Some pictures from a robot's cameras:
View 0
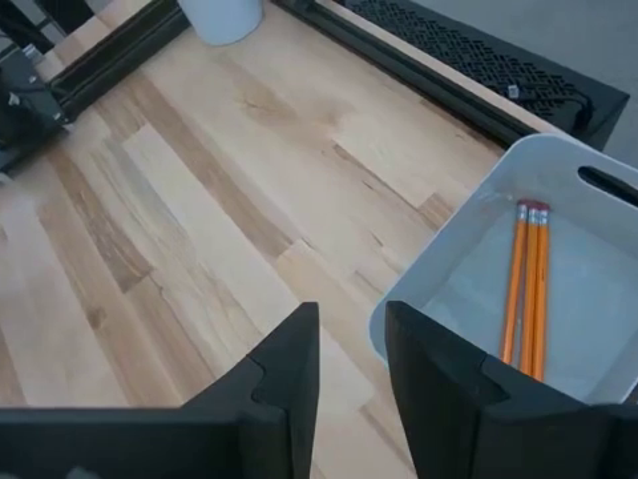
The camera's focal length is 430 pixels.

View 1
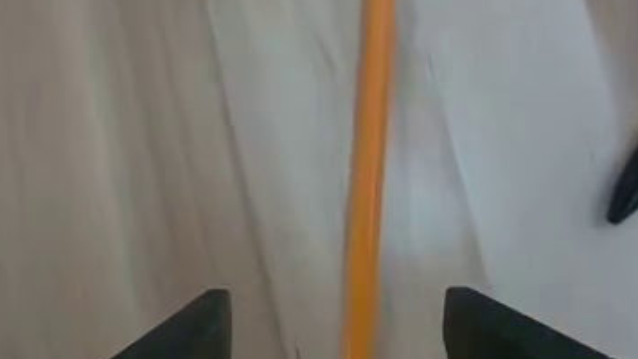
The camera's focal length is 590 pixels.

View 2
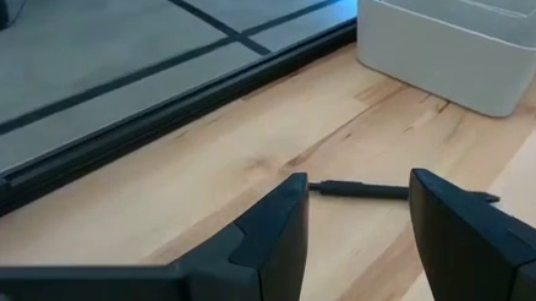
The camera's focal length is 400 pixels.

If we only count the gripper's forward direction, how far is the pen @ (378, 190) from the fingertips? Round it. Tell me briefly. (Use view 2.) Looks like 0.17 m.
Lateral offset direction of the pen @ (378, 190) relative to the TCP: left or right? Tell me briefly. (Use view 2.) My answer: right.
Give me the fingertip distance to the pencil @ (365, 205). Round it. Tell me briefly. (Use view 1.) Looks like 0.04 m.
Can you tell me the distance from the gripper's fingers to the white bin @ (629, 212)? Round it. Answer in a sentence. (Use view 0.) I'd put it at 0.28 m.
